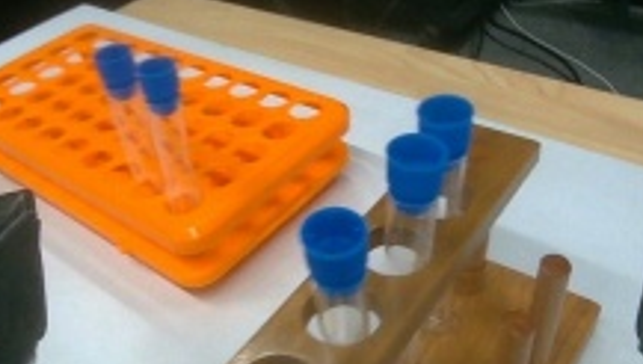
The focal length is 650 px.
Input: Along the viewing direction, how far away is the spot at x=226, y=347? Round it.
Output: Somewhere near 28 centimeters.
Input: Find the depth of the spot at x=511, y=119. Round it.
Output: The spot at x=511, y=119 sits about 44 centimeters away.
Input: I need to know if the spot at x=324, y=48 is closer than 100 centimeters to the camera.
Output: yes
Input: Looking at this photo, what's the depth of the spot at x=57, y=347? Round it.
Output: Its depth is about 29 centimeters.
Input: So how far is the spot at x=226, y=347 from the spot at x=395, y=108? Round it.
Output: Looks like 21 centimeters.
